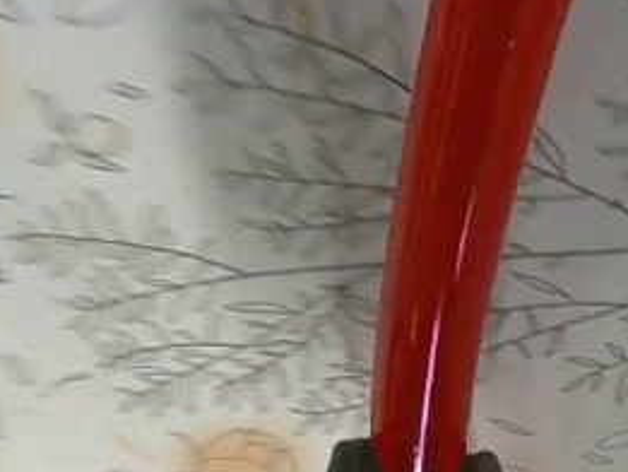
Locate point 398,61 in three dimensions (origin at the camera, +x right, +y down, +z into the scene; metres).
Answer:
(0.010, -0.021, 0.127)

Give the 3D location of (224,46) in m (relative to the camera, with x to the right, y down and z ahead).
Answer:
(-0.010, -0.023, 0.130)

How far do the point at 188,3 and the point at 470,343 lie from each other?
5.3 cm

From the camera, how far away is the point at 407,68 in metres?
0.128

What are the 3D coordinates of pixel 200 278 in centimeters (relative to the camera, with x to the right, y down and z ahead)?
(-1.6, 0.6, 15.3)

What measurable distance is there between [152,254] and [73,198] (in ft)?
0.043

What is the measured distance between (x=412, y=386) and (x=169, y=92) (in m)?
0.048

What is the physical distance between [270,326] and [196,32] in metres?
0.047

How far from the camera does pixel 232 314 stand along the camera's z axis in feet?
0.512

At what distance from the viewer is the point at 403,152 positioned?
0.127 metres

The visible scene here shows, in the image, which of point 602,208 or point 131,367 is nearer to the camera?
point 602,208

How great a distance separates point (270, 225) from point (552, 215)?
0.126 feet

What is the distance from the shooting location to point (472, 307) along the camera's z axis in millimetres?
128

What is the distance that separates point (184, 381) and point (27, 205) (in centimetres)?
3.7

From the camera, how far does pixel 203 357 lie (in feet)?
0.532

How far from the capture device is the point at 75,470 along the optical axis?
0.184 m

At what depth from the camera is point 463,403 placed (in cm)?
13.4

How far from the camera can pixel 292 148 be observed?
13.7 centimetres

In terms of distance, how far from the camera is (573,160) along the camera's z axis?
0.131 metres

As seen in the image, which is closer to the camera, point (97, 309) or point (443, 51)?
point (443, 51)
